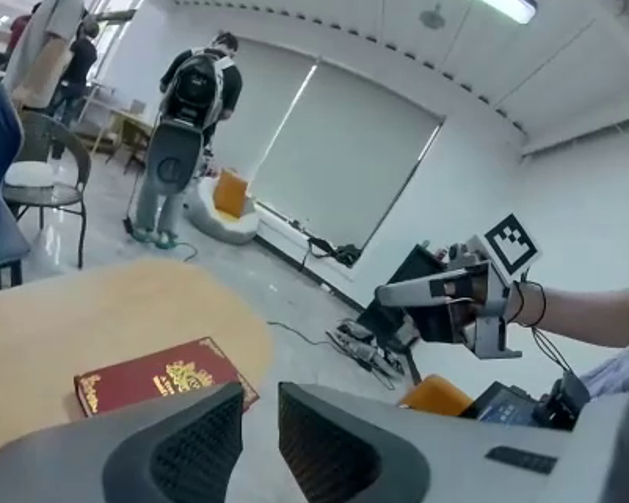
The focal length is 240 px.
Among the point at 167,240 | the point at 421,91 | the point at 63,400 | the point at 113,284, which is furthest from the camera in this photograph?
the point at 421,91

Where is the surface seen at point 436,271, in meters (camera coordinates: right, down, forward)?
(1.243, 0.192, 2.347)

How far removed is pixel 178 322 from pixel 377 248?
2502 mm

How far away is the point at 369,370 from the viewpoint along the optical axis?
1758mm

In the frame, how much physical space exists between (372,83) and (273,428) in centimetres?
349.7

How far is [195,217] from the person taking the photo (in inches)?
86.76

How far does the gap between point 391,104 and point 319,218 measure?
1.673 m

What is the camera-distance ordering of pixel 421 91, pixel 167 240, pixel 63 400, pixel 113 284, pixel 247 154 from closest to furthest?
pixel 63 400, pixel 113 284, pixel 167 240, pixel 421 91, pixel 247 154

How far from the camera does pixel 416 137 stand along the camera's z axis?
2.687 m

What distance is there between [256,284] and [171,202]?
975 mm

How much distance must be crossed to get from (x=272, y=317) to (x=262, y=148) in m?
2.281

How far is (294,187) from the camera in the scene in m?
2.955

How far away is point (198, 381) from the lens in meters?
0.342

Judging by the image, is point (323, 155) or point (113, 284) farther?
point (323, 155)

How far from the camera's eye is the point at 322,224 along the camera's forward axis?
9.737 ft

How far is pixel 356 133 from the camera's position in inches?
109.61

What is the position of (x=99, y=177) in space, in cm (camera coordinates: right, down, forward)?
(-231.1, -88.3, 189.8)

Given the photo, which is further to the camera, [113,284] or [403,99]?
[403,99]

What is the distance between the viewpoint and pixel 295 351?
1457 millimetres

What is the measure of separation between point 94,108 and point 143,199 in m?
3.366

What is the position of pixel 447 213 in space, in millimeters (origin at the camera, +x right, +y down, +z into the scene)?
(1499, -427, 2581)

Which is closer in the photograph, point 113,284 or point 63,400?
point 63,400

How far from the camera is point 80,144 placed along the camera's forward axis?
2.579 ft
